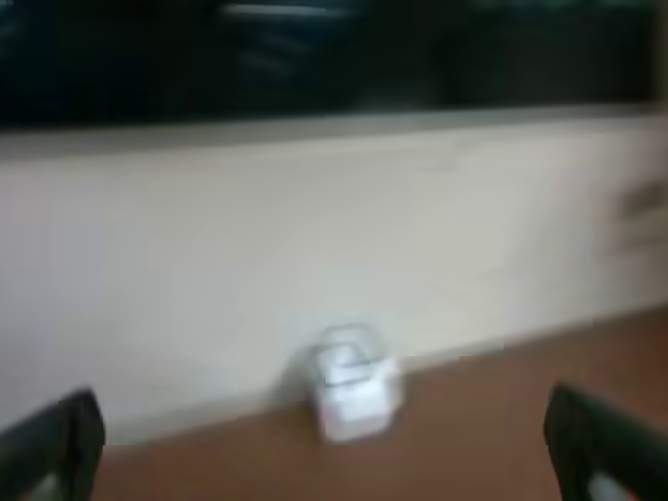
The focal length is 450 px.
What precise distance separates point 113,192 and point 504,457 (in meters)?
0.542

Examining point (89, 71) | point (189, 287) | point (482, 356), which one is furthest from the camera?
point (482, 356)

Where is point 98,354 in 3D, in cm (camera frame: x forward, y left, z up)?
(58.5, 31.0, -13.6)

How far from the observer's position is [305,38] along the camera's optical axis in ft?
1.973

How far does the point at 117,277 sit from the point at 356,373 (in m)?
0.331

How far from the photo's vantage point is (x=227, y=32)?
56.8 cm

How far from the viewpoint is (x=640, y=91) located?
0.815 meters

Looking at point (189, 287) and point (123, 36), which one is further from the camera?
point (189, 287)

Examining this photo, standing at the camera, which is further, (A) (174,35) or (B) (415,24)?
(B) (415,24)

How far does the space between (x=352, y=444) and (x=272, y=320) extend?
0.740ft

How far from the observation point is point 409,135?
68.4 centimetres

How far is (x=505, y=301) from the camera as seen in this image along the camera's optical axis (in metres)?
0.799

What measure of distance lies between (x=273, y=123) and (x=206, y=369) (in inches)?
14.04

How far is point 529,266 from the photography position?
803mm

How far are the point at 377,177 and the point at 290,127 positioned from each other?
15.0cm

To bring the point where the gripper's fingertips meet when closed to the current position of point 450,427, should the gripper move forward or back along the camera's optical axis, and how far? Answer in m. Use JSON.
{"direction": "forward", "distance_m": 0.420}

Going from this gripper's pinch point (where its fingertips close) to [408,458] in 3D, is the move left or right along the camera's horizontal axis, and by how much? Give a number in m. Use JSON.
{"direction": "right", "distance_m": 0.079}

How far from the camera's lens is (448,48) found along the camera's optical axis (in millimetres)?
675

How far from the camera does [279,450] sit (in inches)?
19.48

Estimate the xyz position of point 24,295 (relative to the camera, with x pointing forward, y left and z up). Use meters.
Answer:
(0.545, 0.381, -0.056)

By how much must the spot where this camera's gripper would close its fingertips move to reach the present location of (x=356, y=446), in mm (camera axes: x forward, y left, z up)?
(399, -27, -181)

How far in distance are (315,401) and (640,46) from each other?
820 mm

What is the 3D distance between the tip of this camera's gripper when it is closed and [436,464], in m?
0.421

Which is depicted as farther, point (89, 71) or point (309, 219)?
point (309, 219)

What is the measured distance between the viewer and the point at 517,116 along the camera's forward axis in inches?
29.20

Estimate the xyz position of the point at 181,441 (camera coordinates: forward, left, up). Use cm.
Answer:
(52.1, 17.8, -22.3)

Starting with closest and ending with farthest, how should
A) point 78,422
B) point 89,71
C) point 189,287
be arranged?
point 78,422
point 89,71
point 189,287
